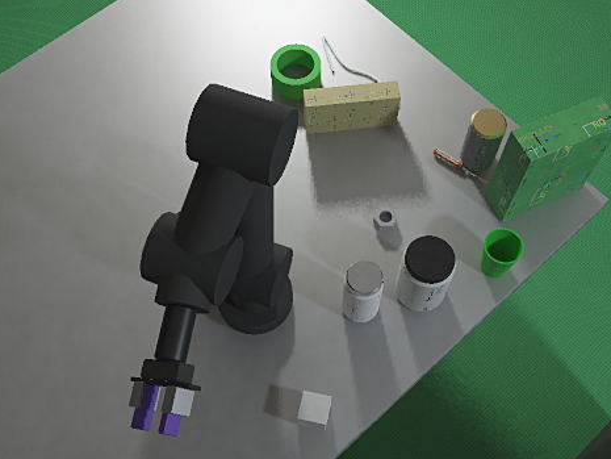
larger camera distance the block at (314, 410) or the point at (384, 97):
the point at (384, 97)
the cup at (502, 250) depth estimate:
4.6ft
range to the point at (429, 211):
4.8ft
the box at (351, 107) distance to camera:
4.9ft
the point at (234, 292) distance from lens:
4.1ft
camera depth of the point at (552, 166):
4.4ft
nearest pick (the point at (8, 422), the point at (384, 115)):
the point at (8, 422)
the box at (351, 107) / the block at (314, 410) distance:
1.9ft
